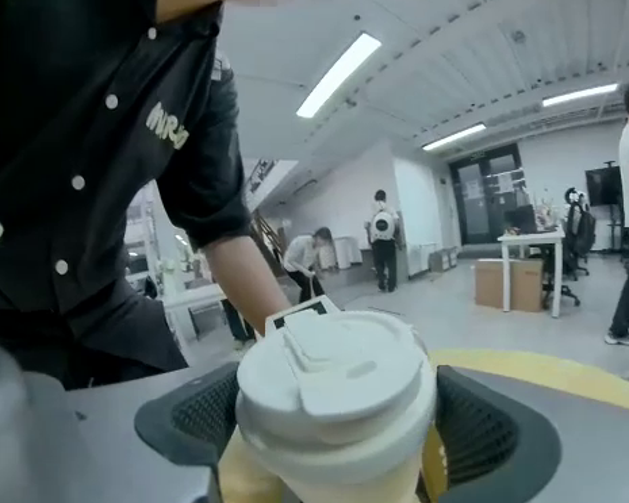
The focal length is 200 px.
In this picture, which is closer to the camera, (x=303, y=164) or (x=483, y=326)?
(x=483, y=326)

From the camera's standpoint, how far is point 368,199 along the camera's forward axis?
14.194 ft

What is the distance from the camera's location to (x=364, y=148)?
13.598 ft

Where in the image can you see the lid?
[333,377]

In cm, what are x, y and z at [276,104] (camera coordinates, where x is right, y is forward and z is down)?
(-55.3, 252.0, -201.4)

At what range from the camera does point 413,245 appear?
383.4cm

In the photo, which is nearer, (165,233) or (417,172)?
(165,233)

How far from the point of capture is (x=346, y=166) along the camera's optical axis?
15.412ft

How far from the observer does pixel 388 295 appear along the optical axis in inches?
125.07

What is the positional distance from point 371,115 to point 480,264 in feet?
9.268

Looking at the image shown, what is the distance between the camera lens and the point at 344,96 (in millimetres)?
2503

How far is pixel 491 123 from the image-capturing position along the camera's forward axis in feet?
9.147

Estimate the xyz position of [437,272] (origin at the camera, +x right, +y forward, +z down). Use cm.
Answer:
(263.3, 391.1, 42.8)

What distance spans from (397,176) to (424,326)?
9.705 feet

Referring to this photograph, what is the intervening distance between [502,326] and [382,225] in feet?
7.742

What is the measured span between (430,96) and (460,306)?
121.58 inches

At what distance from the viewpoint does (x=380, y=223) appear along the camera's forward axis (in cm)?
335.2

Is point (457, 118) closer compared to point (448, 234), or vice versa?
point (457, 118)
